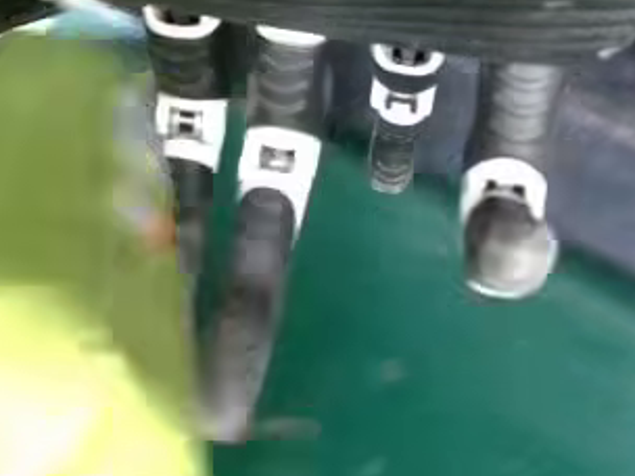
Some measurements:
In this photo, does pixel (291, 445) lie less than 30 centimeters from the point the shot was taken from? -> Yes.
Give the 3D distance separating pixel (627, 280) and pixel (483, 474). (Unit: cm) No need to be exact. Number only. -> 10
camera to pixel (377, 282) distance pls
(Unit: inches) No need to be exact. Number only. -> 8
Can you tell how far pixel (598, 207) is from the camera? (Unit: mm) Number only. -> 223
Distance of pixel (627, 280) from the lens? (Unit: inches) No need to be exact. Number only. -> 9
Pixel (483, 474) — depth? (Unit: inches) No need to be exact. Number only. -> 6
